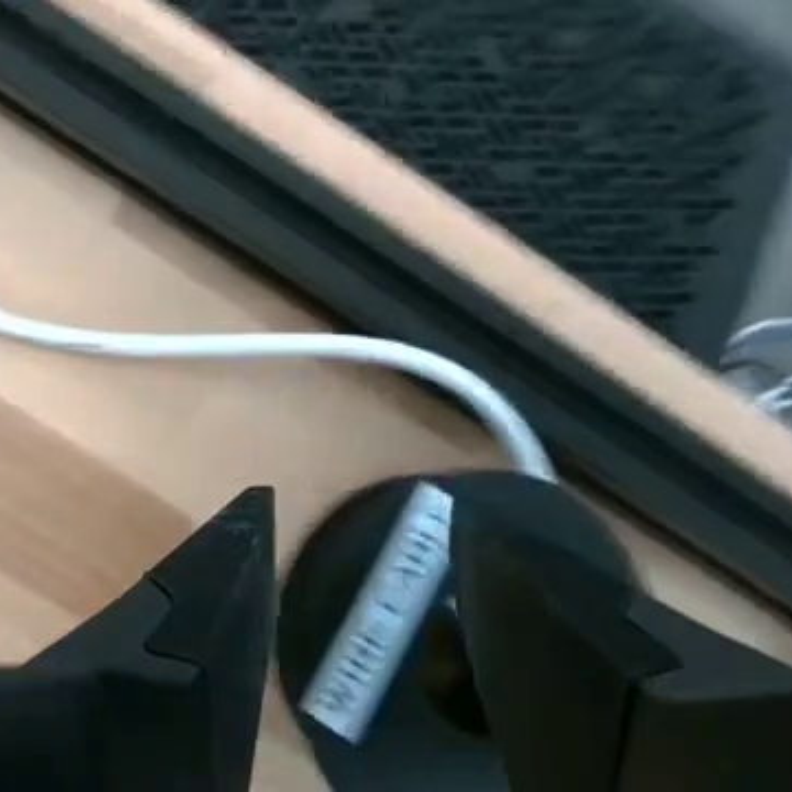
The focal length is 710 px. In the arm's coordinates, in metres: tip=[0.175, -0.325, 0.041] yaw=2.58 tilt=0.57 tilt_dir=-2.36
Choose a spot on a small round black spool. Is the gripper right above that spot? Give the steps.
Small round black spool: at (425, 746)
Spot straight below the gripper: (321, 525)
Gap right in the image ≈ 0.021 m
Gap up in the image ≈ -0.045 m
Image right, in the arm's axes = (cos(yaw), sin(yaw)) = (cos(2.58), sin(2.58)) = (-0.846, 0.533)
Image up, in the arm's axes = (-sin(yaw), cos(yaw)) = (-0.533, -0.846)
Move = gap right × image right + gap up × image up = 0.021 × (-0.846, 0.533) + (-0.045) × (-0.533, -0.846) = (0.006, 0.049) m
New position = tip + move = (0.175, -0.325) + (0.006, 0.049) = (0.181, -0.276) m
Length of the move = √(0.006² + 0.049²) = 0.049 m
Lined up (within 0.02 m)? 0.049 ≥ 0.02, so no
